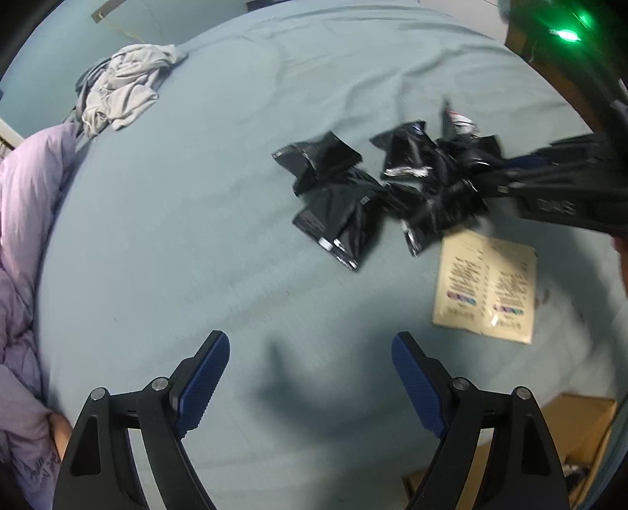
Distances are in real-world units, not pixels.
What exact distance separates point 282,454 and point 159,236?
226 mm

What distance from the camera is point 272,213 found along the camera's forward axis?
191 mm

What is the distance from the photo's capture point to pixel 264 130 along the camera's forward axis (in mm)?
219

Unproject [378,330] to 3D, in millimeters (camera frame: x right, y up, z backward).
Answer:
(46, -43, -156)

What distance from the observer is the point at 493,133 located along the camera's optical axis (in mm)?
177

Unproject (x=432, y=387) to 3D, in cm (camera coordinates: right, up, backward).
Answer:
(4.3, -4.3, -7.1)

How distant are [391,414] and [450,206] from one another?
0.152m

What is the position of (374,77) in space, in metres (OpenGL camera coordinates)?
(0.077, 0.227, -0.220)

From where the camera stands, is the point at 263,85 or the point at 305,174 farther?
the point at 263,85

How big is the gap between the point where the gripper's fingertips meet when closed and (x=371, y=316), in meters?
0.050

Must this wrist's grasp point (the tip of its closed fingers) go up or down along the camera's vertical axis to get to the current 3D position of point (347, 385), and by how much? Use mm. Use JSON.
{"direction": "down", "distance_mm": 45}

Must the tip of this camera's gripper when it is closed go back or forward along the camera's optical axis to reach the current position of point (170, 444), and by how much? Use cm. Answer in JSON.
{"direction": "back", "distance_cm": 8.7}

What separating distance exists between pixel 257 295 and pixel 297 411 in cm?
9.0

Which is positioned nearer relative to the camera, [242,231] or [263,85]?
[242,231]

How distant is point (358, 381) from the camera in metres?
0.149

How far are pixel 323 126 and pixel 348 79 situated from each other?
0.096m

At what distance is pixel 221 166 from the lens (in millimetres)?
216

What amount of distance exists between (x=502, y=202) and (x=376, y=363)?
0.172 meters

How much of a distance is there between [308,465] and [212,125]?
354 millimetres

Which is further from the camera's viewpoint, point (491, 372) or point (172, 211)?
point (172, 211)

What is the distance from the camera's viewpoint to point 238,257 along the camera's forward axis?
0.187 meters

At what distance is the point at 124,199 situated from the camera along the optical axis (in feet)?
0.787

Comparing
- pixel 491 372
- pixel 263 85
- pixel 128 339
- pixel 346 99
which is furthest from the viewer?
pixel 263 85

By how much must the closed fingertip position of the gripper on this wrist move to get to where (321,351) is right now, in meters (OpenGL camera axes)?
(0.007, -0.023, -0.028)

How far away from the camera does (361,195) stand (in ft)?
0.536

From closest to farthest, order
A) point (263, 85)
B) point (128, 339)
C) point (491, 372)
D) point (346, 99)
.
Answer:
point (491, 372), point (128, 339), point (346, 99), point (263, 85)

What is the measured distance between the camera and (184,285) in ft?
0.622
